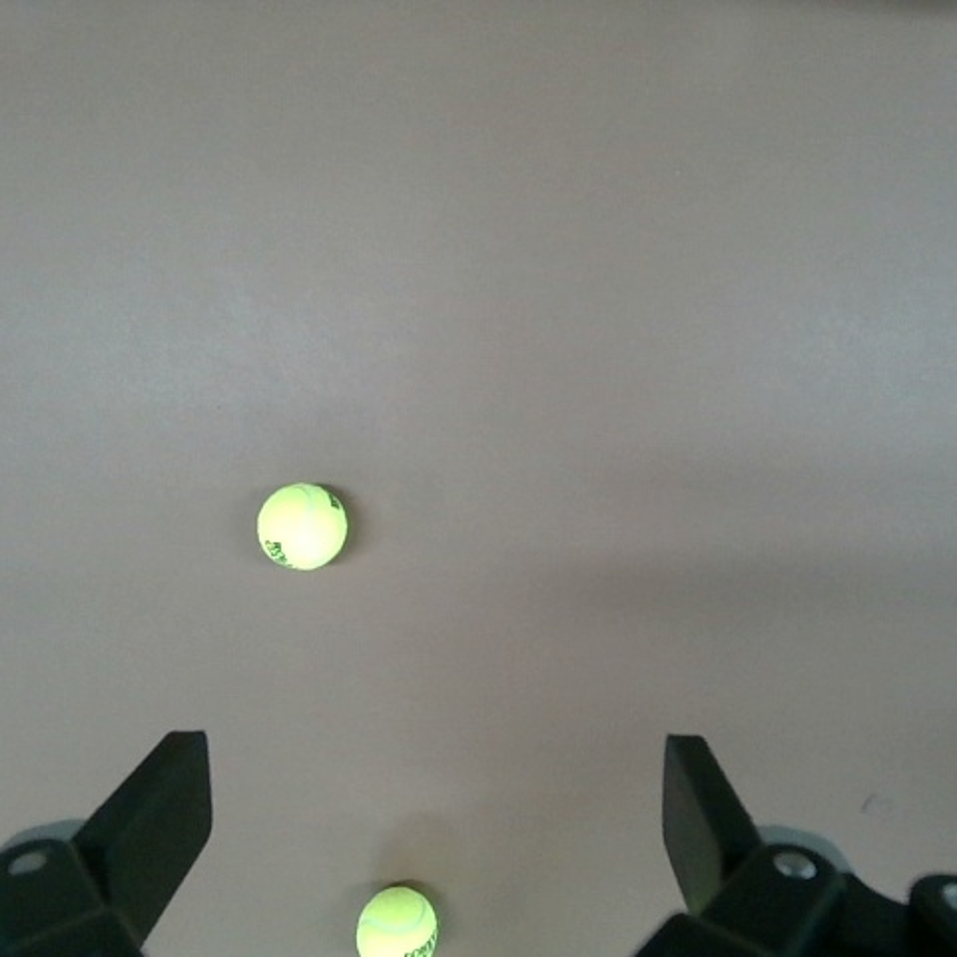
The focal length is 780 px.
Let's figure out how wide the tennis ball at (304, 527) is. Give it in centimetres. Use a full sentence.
The tennis ball at (304, 527) has a width of 6.7 centimetres.
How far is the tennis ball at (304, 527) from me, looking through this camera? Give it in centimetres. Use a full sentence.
In camera coordinates, the tennis ball at (304, 527) has a depth of 59.3 centimetres.
